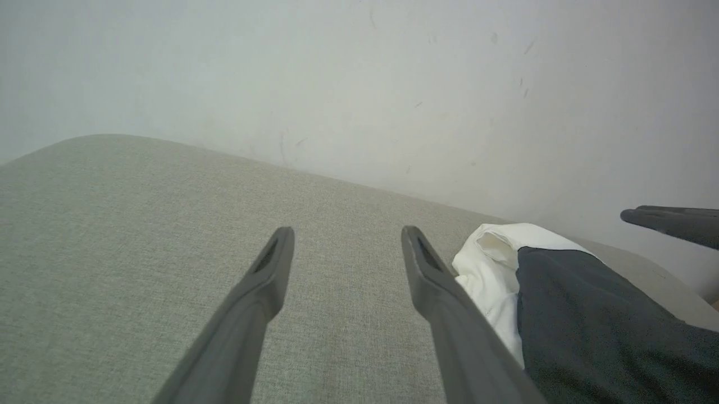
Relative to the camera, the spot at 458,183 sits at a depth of 59.6 cm.
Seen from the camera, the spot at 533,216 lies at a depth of 63.9 cm.
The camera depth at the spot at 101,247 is 21.6 cm.
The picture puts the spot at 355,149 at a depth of 56.1 cm.
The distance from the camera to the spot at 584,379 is 16.7 cm.
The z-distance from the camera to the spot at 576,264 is 25.5 cm.
